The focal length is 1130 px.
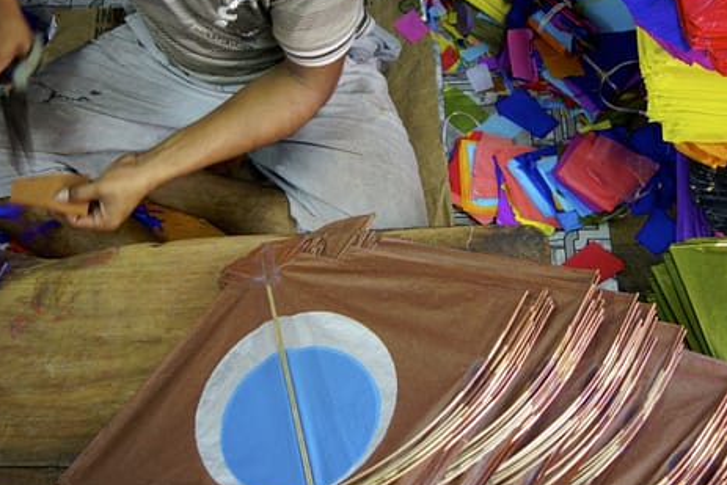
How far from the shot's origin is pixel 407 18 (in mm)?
3184

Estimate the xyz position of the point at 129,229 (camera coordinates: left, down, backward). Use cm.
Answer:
(56, -3, -271)

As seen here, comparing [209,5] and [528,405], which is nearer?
[528,405]

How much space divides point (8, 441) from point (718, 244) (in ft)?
4.73

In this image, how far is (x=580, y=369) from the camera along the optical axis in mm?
1654

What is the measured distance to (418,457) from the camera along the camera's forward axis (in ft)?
5.16

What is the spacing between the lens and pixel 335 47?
2200mm

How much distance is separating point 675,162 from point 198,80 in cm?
125

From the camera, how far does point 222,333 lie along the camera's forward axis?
1827mm

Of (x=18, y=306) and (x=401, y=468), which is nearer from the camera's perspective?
(x=401, y=468)

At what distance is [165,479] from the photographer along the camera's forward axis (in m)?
1.68

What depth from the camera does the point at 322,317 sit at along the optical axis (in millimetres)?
1798

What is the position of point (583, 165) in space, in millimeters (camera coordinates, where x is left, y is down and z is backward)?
(-590, -207, -3003)

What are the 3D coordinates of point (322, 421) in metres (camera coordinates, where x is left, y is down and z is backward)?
(0.06, 0.26, -1.67)

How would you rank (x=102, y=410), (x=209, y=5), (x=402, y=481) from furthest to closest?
1. (x=209, y=5)
2. (x=102, y=410)
3. (x=402, y=481)

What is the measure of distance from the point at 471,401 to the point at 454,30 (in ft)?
6.09

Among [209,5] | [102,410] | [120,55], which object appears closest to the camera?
[102,410]

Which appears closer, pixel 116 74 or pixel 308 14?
pixel 308 14

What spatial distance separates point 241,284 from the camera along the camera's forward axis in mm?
1883

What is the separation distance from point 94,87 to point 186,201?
341 millimetres

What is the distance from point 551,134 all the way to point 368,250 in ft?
4.57

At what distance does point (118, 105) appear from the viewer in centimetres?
258

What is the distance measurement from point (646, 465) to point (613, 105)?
5.19 ft
